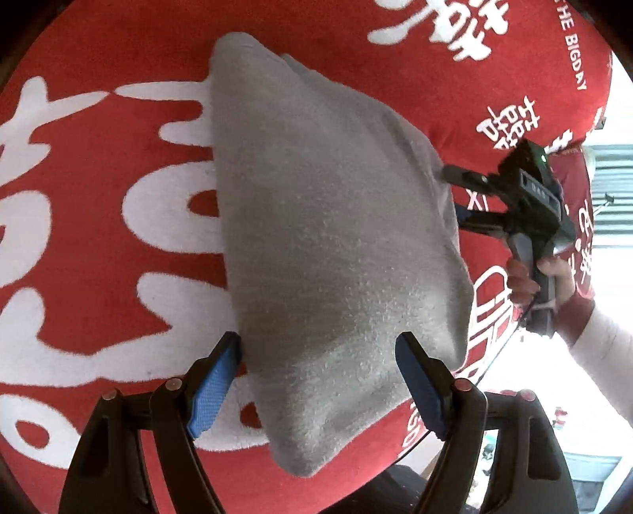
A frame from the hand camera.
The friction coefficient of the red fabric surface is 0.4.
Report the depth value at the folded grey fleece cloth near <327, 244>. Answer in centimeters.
approx. 14.2 cm

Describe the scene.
A soft grey cloth lies on a red fabric surface printed with large white Korean lettering. Black gripper jaws with blue pads reach in from the bottom edge. On the right, a hand holds another black gripper-like device in front of a bright background.

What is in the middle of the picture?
It is a piece of soft, fuzzy grey cloth.

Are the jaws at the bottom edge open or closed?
Wide open

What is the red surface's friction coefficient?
The red surface's friction coefficient is 0.4.

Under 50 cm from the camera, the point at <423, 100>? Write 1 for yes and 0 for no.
1

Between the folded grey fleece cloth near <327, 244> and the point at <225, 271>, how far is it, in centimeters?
approx. 6.2 cm

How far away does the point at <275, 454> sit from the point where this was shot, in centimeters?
approx. 11.5 cm

